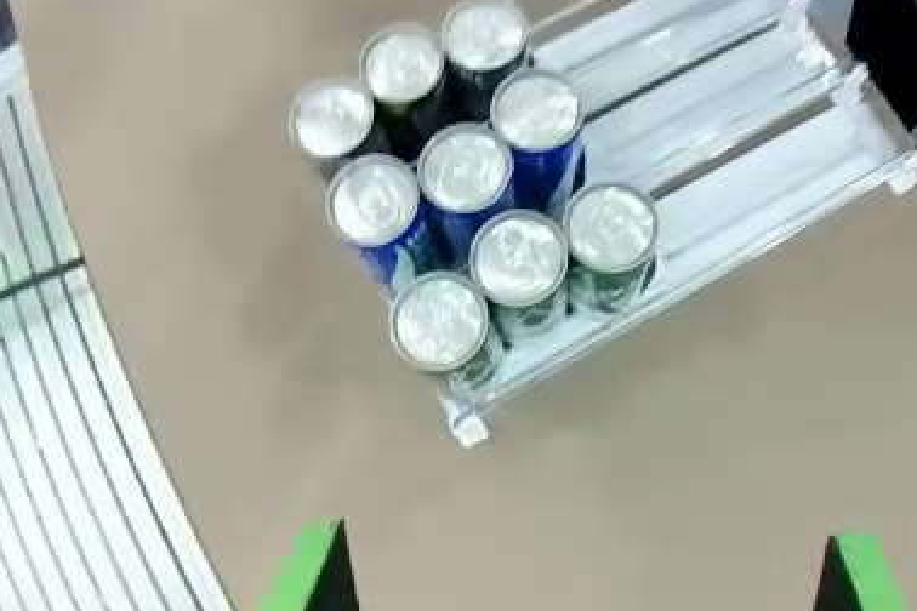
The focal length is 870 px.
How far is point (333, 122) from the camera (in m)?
0.491
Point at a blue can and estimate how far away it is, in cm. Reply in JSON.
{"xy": [537, 112], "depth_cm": 47.7}
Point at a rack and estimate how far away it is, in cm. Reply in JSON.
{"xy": [721, 107], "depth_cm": 62.3}
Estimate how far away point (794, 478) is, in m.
0.568
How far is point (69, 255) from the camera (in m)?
0.737
